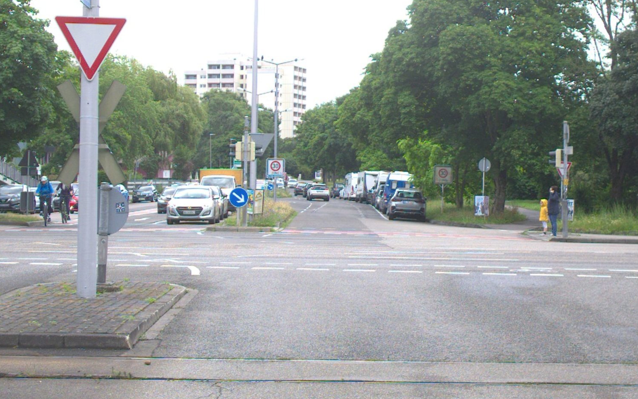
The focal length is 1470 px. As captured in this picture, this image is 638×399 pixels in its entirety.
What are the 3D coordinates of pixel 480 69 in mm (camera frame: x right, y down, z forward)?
(7067, -5678, 64351)

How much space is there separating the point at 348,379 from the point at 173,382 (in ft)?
4.78

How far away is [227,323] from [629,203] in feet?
184

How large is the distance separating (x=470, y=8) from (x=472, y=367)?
54.2 metres

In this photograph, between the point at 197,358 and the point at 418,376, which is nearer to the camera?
the point at 418,376

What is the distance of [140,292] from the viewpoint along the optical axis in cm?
1806

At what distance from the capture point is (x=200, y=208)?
5406 centimetres

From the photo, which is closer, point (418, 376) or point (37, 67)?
point (418, 376)

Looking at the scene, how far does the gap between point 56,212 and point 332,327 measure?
37855 mm

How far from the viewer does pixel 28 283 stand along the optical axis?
64.3ft

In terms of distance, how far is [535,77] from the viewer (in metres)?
64.3

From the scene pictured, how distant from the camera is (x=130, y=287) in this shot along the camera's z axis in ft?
59.2

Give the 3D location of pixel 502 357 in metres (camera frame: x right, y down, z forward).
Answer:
(1.66, 1.41, 13.25)

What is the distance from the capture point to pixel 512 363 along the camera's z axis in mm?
13154

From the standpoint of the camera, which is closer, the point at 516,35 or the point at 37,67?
the point at 37,67

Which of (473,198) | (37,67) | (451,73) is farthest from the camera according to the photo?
(473,198)

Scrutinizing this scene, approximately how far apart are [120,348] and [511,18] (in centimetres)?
6324

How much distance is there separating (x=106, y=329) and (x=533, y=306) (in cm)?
572

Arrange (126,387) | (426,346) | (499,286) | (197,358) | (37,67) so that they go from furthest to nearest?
(37,67), (499,286), (426,346), (197,358), (126,387)

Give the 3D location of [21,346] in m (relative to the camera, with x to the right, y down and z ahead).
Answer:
(-2.70, 1.32, 13.26)

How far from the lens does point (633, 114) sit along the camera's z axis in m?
60.6

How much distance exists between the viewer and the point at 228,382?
37.8 feet

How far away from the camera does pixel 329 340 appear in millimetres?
14254
